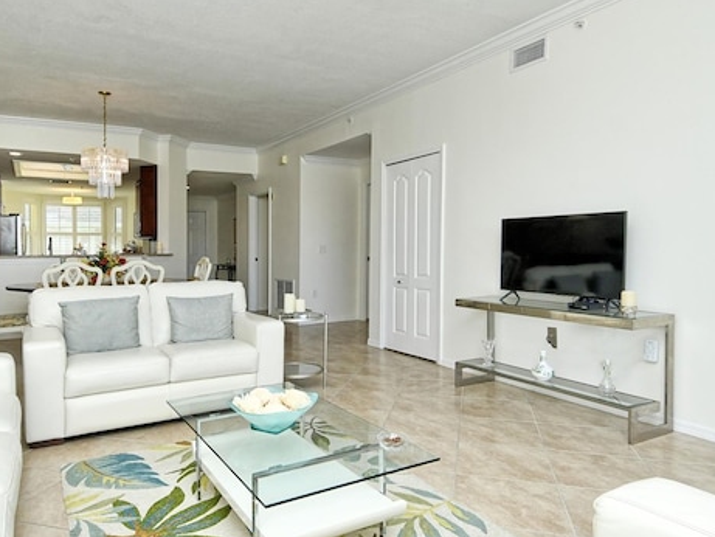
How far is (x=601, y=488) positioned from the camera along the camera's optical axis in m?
2.57

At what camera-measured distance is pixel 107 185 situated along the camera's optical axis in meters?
5.57

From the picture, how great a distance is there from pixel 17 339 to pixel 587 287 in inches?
237

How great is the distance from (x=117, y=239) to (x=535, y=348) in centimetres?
1077

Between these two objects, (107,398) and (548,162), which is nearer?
(107,398)

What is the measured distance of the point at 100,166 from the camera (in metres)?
5.43

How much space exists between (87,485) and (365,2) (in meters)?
3.33

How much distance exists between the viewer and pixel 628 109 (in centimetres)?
352

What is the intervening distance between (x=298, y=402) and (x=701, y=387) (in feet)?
8.26

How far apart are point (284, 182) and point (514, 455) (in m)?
5.65

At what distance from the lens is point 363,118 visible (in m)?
5.91

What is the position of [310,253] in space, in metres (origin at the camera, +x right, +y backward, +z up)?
(-0.69, -7.37, 0.22)

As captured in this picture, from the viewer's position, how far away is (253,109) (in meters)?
5.97

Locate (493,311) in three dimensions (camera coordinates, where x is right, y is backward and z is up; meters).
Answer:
(1.02, -4.00, -0.32)

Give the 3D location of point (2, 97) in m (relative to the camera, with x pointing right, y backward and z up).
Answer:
(-3.84, -5.14, 1.86)

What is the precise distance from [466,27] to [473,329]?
247 cm

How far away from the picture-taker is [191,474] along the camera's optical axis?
8.18 ft

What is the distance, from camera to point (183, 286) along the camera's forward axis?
3719 mm

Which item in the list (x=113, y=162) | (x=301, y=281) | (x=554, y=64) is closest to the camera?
(x=554, y=64)

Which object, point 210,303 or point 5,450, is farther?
point 210,303

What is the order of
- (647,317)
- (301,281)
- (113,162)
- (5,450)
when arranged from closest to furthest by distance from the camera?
(5,450) < (647,317) < (113,162) < (301,281)

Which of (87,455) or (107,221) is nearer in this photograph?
(87,455)

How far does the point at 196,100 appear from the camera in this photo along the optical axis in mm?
5491
